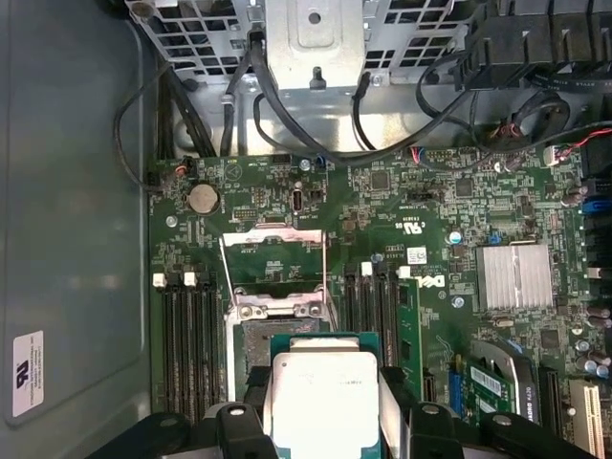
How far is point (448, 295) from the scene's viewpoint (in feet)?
0.85

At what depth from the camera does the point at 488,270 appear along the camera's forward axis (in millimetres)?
248

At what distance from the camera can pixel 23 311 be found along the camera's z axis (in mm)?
150

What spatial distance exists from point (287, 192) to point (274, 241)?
0.04m

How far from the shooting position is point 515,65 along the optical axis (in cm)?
19.4

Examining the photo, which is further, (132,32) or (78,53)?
(132,32)

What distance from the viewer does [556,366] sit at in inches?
10.00

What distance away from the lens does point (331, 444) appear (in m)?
0.15

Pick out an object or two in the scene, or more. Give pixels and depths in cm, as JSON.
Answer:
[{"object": "case wall", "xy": [67, 240], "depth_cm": 17.9}, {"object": "silver heatsink", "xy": [516, 277], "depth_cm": 24.9}, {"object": "cpu cover", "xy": [273, 256], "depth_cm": 26.2}]

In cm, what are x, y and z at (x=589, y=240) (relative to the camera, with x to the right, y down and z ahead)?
(19.5, 0.5, 25.6)

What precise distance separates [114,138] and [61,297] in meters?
0.10

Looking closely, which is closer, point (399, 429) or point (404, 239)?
point (399, 429)

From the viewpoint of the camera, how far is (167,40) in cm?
23.1

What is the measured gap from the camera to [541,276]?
0.25 metres

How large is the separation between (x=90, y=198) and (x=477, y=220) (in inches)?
9.51

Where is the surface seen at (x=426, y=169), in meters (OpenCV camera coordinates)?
(0.086, -0.045, 0.265)

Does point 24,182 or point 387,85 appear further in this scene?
point 387,85

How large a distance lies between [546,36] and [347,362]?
7.52 inches
